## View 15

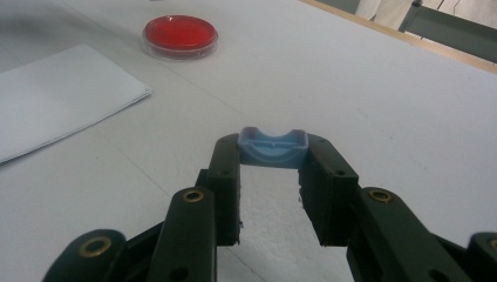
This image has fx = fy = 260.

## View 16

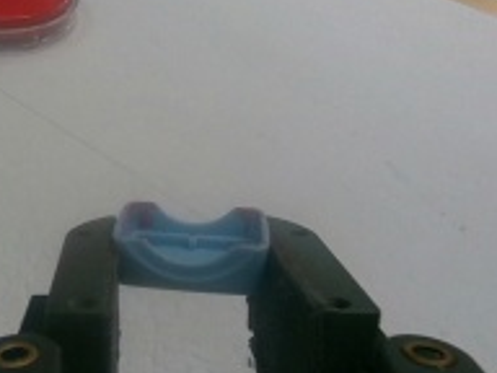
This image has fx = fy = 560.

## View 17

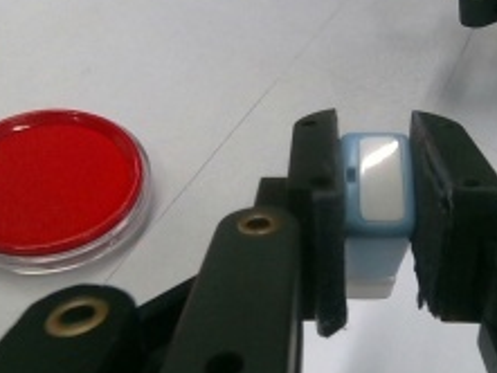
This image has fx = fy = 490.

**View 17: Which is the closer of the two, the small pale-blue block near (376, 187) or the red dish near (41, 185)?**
the small pale-blue block

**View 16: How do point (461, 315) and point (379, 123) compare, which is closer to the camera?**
point (461, 315)

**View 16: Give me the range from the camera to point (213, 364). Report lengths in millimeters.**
160 mm

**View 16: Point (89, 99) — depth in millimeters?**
238 mm

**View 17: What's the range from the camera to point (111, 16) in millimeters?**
310 mm

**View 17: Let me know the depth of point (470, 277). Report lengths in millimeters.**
83 mm

